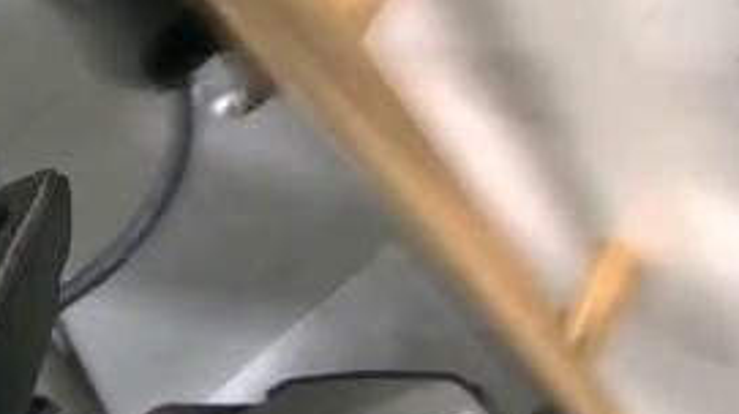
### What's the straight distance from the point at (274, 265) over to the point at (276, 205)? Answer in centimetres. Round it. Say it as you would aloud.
Seven centimetres

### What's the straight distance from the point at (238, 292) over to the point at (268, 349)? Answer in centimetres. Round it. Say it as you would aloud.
Ten centimetres

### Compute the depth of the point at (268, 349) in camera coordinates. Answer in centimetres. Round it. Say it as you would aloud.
Ninety-seven centimetres

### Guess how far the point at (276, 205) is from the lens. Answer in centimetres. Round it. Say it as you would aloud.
Eighty-five centimetres

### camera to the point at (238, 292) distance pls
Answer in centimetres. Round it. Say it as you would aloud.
Ninety-one centimetres

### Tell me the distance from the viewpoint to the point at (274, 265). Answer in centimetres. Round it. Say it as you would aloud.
Eighty-nine centimetres

